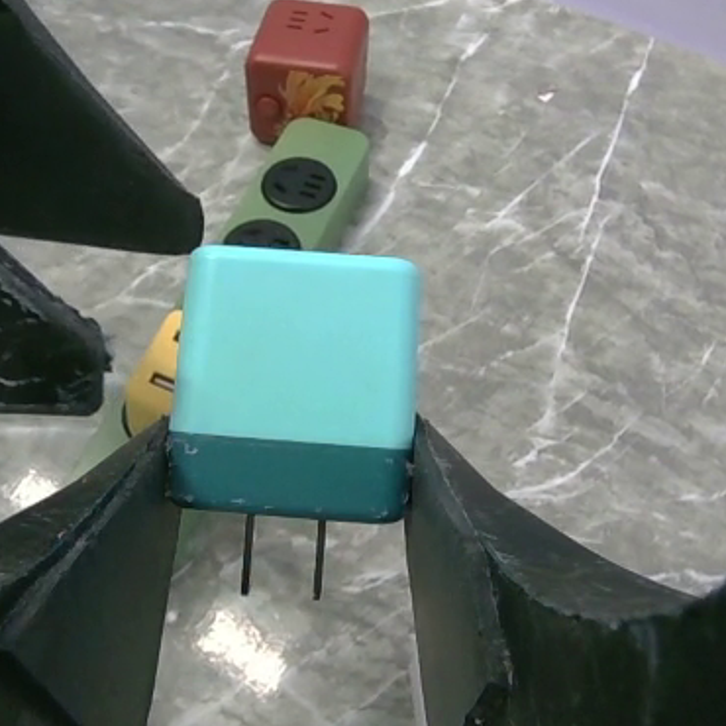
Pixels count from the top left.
Q: Suppose a person claims the red block at pixel (309, 53) is closer to the lens than the yellow plug at pixel (152, 383). Is that person right or wrong?
A: wrong
Q: In a frame centered on the red block at pixel (309, 53) with image x pointing right, is the x coordinate of the yellow plug at pixel (152, 383) positive or negative?
A: negative
Q: The gripper is over the yellow plug at pixel (152, 383) and must go to the red block at pixel (309, 53). Which way across the image should it move, right or left?
A: right
